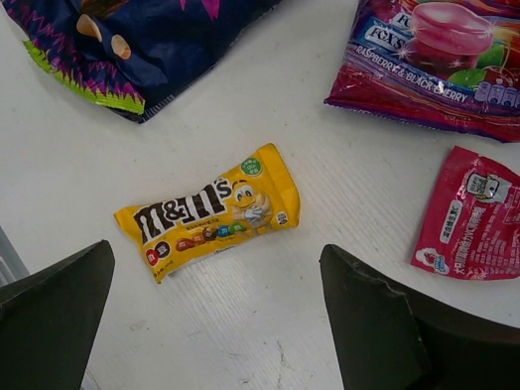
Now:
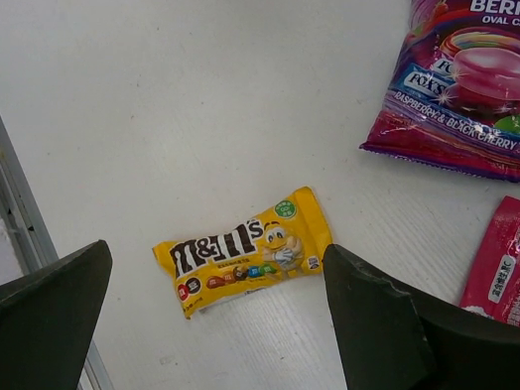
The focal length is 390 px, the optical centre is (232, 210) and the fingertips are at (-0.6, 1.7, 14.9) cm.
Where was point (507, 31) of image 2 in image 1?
out of view
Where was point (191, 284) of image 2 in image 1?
[160, 248]
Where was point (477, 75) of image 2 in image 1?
[433, 30]
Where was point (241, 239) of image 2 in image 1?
[210, 199]
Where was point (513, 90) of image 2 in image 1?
[465, 45]
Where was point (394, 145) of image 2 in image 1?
[356, 99]
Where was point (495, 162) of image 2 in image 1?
[447, 114]
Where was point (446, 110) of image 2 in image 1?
[405, 65]
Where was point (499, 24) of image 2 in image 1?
out of view
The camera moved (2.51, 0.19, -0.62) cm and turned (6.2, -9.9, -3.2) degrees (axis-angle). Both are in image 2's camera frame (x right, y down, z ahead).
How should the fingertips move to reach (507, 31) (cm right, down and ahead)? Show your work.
Same point in image 1: out of view, so can't triangulate
Estimated depth: about 24.0 cm
Right of the camera: about 17.2 cm
Down from the camera: about -11.2 cm
Offset = (right, down, depth) - fingertips = (17.2, -11.2, 24.0) - (-0.6, 1.7, 14.9) = (17.8, -12.9, 9.1) cm
Between the fingers? no
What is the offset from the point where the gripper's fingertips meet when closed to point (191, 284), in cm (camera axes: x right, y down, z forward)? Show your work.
Same point in image 1: (160, 248)
Lens distortion: small
Without the rotation = (160, 248) rotated by (-6.2, 9.9, 3.2) degrees = (224, 288)
Shift in x = 224 - 191 = 33 px
Pixels from centre = 224 - 232 = -8 px
Depth = (focal length * move right - pixels from centre * move ahead) / shift = (390 * 2.51 - (-8) * (-0.62)) / 33 = (978.9 - 4.96) / 33 = 973.94 / 33 = 29.5 cm
Right of the camera = (x - centre x) * depth / focal length = (191 - 232) * 29.5 / 390 = -3.1 cm
Down from the camera = (y - centre y) * depth / focal length = (284 - 210) * 29.5 / 390 = 5.6 cm
Offset = (right, down, depth) - fingertips = (-3.1, 5.6, 29.5) - (-0.6, 1.7, 14.9) = (-2.5, 3.9, 14.6) cm
Between the fingers? no
